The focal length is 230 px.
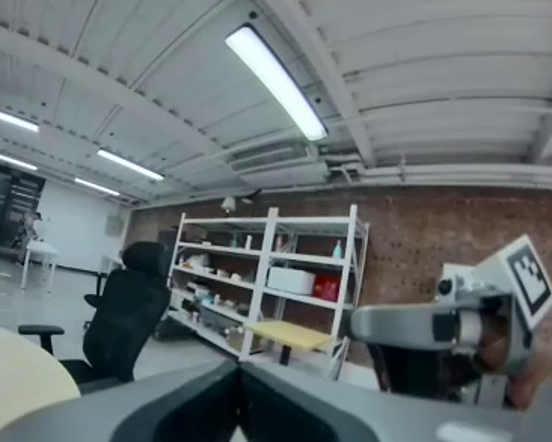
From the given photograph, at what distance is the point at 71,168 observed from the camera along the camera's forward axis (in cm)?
382.8

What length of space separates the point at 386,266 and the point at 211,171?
302.2 centimetres

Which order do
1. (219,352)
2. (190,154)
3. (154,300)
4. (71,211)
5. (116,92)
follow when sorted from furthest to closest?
(71,211) > (190,154) > (219,352) > (116,92) > (154,300)

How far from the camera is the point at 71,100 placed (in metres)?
1.98

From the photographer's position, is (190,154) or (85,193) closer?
(190,154)

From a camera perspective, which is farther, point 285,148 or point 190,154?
point 190,154

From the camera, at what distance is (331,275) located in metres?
2.64

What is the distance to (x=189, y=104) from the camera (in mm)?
2257

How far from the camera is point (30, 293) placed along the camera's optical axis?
6.997 feet

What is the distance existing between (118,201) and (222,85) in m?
4.58

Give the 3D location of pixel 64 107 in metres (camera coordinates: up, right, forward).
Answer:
(1.636, -2.662, 2.088)

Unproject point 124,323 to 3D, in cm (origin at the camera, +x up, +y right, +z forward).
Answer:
(-43.6, -64.5, 76.9)

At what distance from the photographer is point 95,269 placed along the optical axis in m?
4.60

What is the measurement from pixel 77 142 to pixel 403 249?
4902 millimetres

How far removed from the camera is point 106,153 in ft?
8.87

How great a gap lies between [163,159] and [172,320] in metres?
2.68

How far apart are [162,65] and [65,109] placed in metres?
1.80

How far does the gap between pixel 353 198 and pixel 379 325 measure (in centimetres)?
281.0

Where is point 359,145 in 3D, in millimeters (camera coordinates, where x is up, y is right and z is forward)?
(762, 848, 2278)

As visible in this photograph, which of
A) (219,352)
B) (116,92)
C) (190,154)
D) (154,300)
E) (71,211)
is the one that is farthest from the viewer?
(71,211)

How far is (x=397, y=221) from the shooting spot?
96.67 inches

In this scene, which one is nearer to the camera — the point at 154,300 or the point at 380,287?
the point at 154,300

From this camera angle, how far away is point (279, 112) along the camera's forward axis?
7.529ft
